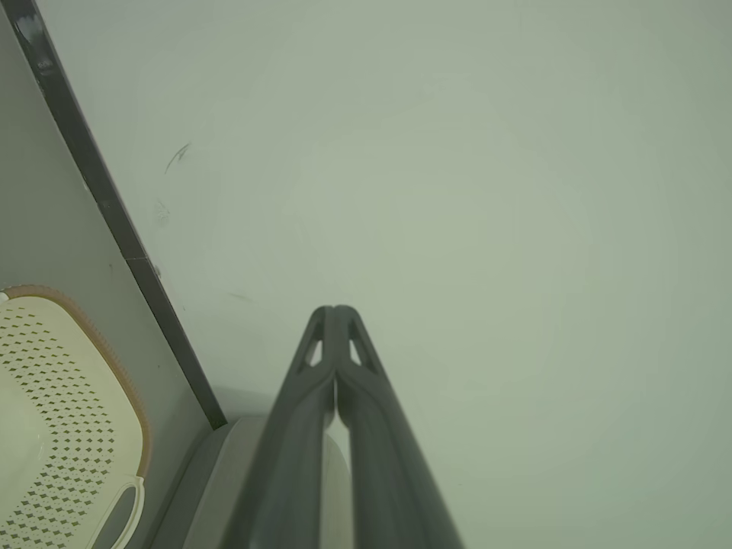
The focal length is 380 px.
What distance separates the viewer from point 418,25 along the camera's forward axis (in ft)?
1.445

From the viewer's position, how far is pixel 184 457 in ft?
2.584

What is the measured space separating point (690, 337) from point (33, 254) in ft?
3.327

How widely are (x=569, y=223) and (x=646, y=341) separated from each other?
282mm

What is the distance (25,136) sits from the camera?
0.466m

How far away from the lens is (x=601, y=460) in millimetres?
841

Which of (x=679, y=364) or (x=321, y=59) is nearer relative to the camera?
(x=321, y=59)

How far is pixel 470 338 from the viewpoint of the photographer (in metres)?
0.703

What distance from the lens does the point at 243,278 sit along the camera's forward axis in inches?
26.52

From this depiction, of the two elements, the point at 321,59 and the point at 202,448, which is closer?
the point at 321,59

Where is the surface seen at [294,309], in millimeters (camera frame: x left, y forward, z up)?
(134, 709, -68)

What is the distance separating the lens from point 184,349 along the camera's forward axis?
0.787 m

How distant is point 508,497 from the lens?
2.912 feet

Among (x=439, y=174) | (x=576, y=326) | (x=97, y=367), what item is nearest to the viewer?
(x=97, y=367)

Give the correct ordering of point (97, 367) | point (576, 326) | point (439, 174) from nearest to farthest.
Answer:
point (97, 367), point (439, 174), point (576, 326)

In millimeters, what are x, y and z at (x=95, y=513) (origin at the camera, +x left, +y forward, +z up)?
(302, 391, -270)

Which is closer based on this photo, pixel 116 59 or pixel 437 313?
pixel 116 59

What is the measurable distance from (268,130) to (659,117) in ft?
1.636

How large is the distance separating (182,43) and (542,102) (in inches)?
18.43

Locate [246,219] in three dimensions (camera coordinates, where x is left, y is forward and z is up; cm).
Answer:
(19.6, 60.4, 9.1)

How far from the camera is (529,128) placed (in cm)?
48.3

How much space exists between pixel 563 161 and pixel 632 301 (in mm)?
276

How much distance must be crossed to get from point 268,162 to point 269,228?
11.3 centimetres
